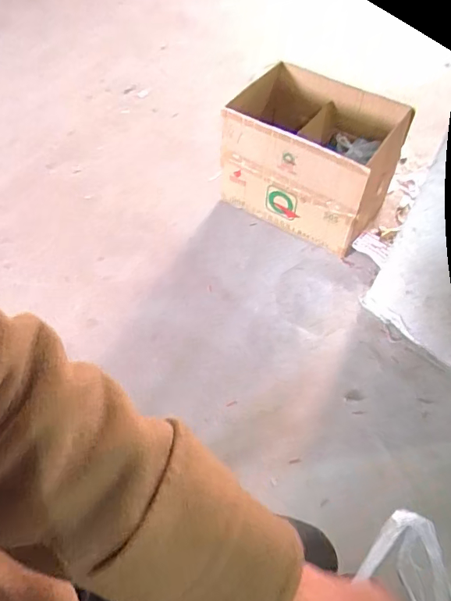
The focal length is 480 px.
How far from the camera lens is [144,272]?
1196 mm

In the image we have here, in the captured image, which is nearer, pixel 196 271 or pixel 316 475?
pixel 316 475

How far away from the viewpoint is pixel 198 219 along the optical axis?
50.88 inches

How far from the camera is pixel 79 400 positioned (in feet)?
0.85

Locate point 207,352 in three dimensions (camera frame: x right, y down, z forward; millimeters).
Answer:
(-41, 117, 1076)

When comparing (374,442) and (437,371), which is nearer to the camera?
(374,442)

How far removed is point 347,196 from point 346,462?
22.30 inches

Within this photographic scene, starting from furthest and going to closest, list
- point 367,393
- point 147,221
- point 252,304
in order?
point 147,221 → point 252,304 → point 367,393

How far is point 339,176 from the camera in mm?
1040

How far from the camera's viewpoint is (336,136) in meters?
1.19

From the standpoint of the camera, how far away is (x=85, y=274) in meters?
1.21

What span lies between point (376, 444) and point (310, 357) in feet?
0.75

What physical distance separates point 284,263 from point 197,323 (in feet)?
0.93

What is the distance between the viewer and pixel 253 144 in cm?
109.5

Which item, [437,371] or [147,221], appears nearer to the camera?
[437,371]

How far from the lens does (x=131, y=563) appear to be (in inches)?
9.92

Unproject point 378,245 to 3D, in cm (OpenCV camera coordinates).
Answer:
(38.8, -14.0, 120.9)

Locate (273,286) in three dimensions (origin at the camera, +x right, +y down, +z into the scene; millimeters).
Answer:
(119, -34, 1179)

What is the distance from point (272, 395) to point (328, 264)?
15.18 inches

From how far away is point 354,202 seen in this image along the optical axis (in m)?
1.07

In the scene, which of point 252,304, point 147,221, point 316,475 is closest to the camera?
point 316,475

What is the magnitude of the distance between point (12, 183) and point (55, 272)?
0.36m

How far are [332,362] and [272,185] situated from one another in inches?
17.77
